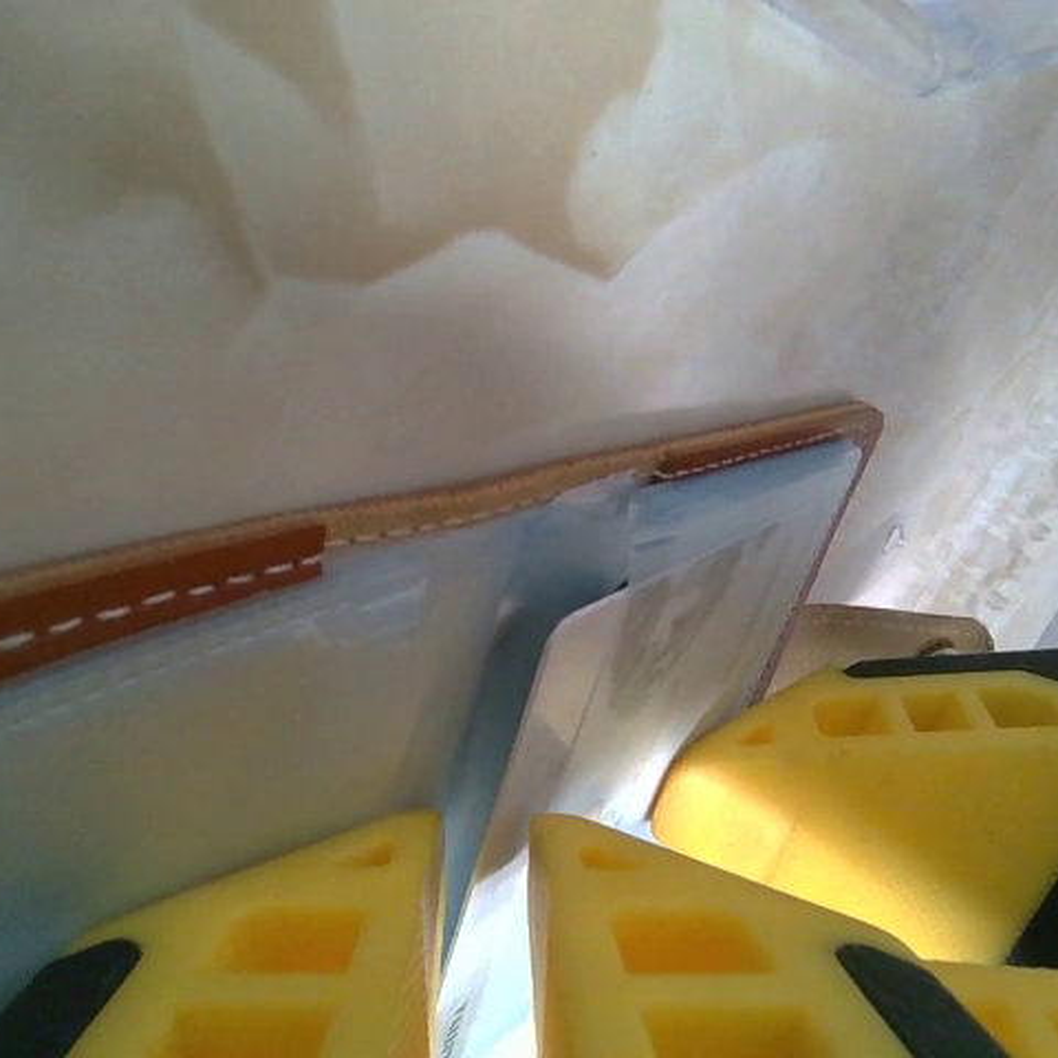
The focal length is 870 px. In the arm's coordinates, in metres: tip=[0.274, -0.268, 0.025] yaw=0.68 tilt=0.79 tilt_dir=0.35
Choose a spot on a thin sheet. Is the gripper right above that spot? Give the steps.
Thin sheet: pixel (587, 719)
Where the gripper would land: (486, 852)
Offset right in the picture ≈ 0.015 m
Offset up in the picture ≈ 0.010 m
Picture right, in the arm's axes = (cos(yaw), sin(yaw)) = (cos(0.68), sin(0.68)) = (0.778, 0.629)
Picture up, in the arm's axes = (-sin(yaw), cos(yaw)) = (-0.629, 0.778)
Move = offset right · picture right + offset up · picture up = 0.015 · (0.778, 0.629) + 0.010 · (-0.629, 0.778) = (0.005, 0.017) m
Target = tip + move = (0.274, -0.268) + (0.005, 0.017) = (0.279, -0.251) m
Distance to move = √(0.005² + 0.017²) = 0.018 m
Lined up (within 0.02 m)? 0.018 < 0.02, so yes
